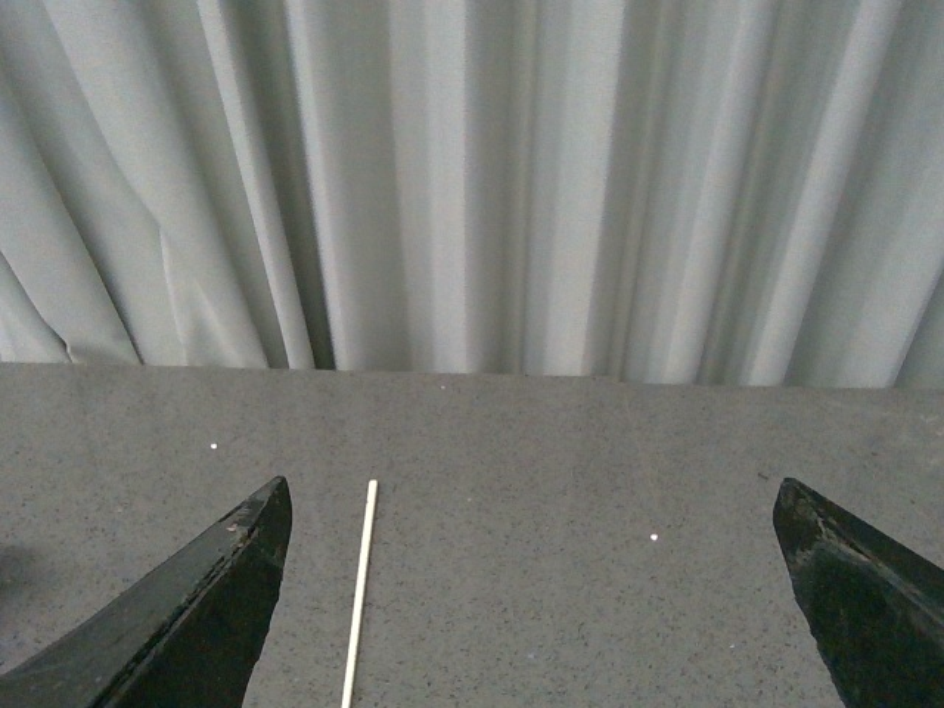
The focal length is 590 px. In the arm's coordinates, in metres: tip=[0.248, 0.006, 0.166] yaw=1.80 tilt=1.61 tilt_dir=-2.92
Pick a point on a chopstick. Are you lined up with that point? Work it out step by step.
Chopstick: at (359, 589)
Going straight down, the gripper lands: below the picture
Gap right in the picture ≈ -0.096 m
Gap up in the picture ≈ 0.217 m
Picture right, in the arm's axes = (cos(yaw), sin(yaw)) = (cos(1.80), sin(1.80)) = (-0.227, 0.974)
Picture up, in the arm's axes = (-sin(yaw), cos(yaw)) = (-0.974, -0.227)
Move = gap right × picture right + gap up × picture up = -0.096 × (-0.227, 0.974) + 0.217 × (-0.974, -0.227) = (-0.190, -0.143) m
New position = tip + move = (0.248, 0.006) + (-0.190, -0.143) = (0.058, -0.137) m
Distance to move = √((-0.190)² + (-0.143)²) = 0.238 m
Lined up (within 0.02 m)? 0.238 ≥ 0.02, so no
